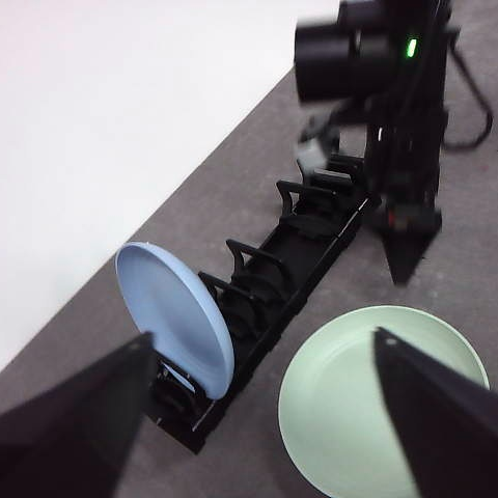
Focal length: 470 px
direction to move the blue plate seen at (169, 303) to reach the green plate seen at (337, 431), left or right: right
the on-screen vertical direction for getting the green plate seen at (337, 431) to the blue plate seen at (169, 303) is up
